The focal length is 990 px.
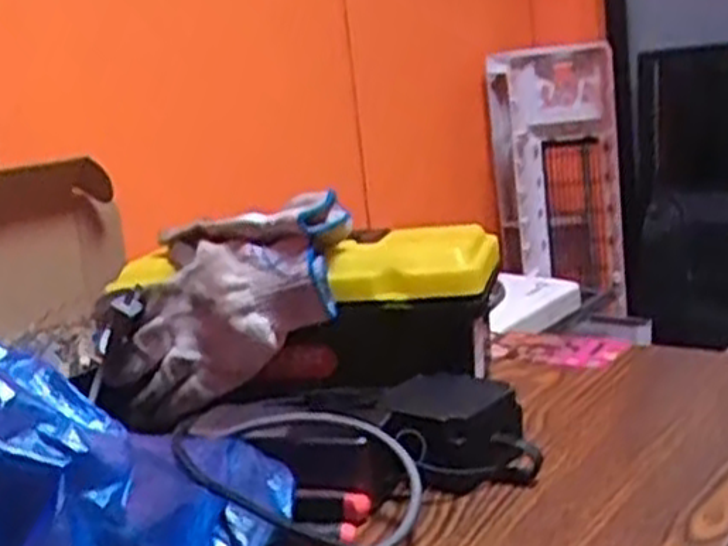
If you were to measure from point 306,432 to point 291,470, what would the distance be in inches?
1.02

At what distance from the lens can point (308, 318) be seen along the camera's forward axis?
2.286 ft

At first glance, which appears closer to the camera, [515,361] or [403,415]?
[403,415]

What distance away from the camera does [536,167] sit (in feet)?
4.451

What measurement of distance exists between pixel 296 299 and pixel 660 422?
0.260 meters

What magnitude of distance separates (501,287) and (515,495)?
66.7cm

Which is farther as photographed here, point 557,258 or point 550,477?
point 557,258

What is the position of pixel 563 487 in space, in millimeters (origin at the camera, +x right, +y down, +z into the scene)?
(119, 128, 592)

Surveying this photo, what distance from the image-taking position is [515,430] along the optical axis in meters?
0.616

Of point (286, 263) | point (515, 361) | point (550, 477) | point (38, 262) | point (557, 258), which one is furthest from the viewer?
point (557, 258)

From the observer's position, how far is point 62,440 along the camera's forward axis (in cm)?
40.2

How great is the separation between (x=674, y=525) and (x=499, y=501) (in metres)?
0.099

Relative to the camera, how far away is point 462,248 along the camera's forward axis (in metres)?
0.695

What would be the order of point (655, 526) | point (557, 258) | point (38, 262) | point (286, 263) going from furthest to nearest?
point (557, 258), point (38, 262), point (286, 263), point (655, 526)

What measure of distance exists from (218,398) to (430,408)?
0.193 m

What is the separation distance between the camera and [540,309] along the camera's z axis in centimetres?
121.8

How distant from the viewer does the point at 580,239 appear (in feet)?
4.954

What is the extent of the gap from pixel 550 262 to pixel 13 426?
1.302 m

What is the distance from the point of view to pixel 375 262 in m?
0.705

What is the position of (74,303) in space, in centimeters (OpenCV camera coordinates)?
(-28.9, 3.0, 97.9)

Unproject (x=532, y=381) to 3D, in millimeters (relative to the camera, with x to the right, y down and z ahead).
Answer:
(129, 83, 763)

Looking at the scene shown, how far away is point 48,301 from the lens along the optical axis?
0.970 metres

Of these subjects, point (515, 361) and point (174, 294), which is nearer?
point (174, 294)
